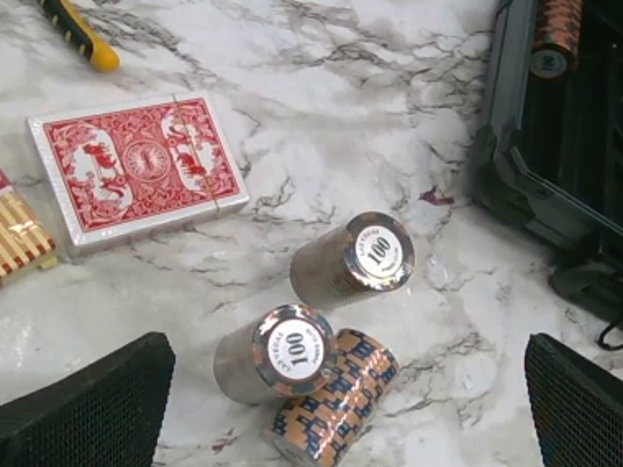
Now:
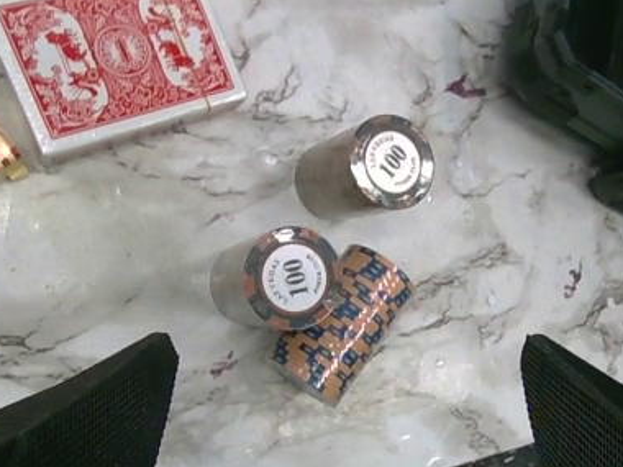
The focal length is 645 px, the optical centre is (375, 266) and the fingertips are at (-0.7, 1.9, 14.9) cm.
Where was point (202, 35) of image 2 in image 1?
[213, 149]
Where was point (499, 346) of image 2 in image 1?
[477, 428]
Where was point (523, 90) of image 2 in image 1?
[487, 198]
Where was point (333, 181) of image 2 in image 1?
[326, 269]
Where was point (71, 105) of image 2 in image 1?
[101, 204]
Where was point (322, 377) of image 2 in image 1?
[318, 447]
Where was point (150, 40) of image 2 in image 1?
[169, 152]
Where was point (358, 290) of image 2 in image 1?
[349, 367]
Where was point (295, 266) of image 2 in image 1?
[296, 339]
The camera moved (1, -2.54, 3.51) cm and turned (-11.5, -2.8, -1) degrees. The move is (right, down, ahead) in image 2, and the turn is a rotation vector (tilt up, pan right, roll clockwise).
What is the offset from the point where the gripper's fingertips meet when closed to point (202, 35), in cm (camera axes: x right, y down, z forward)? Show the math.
Match in image 1: (213, 149)
Lens distortion: small
With the camera's turn undone = (213, 149) rotated by (11.5, 2.8, 1) degrees = (241, 8)
Shift in x = 241 − 202 = 39 px
Pixels from centre = 241 − 375 = -134 px
Depth = (focal length × move right − pixels from centre × move ahead) ÷ shift = (645 × 1 − (-134) × 3.51) ÷ 39 = (645 − (-470.34)) ÷ 39 = 1115.34 ÷ 39 = 28.6 cm
Right of the camera ≈ -7.8 cm
Down from the camera ≈ -10.4 cm
From the fingertips = (right, down, depth) − fingertips = (-7.8, -10.4, 28.6) − (-0.7, 1.9, 14.9) = (-7.1, -12.3, 13.7) cm
Is that point where the fingertips would close? no
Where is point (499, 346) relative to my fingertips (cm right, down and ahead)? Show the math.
Match in image 1: (477, 428)
Lens distortion: small
With the camera's turn undone = (477, 428) rotated by (11.5, 2.8, 1) degrees = (504, 298)
Shift in y = 298 − 346 = -48 px
Pixels from centre = 298 − 266 = 32 px
Depth = (focal length × move down − pixels from centre × move ahead) ÷ shift = (645 × (-2.54) − 32 × 3.51) ÷ (-48) = (-1638.3 − 112.32) ÷ (-48) = -1750.62 ÷ (-48) = 36.5 cm
Right of the camera = (x − centre x) × depth ÷ focal length = (499 − 375) × 36.5 ÷ 645 = 7.0 cm
Down from the camera = (y − centre y) × depth ÷ focal length = (346 − 266) × 36.5 ÷ 645 = 4.5 cm
From the fingertips = (right, down, depth) − fingertips = (7.0, 4.5, 36.5) − (-0.7, 1.9, 14.9) = (7.7, 2.6, 21.6) cm
Is that point where the fingertips would close? no
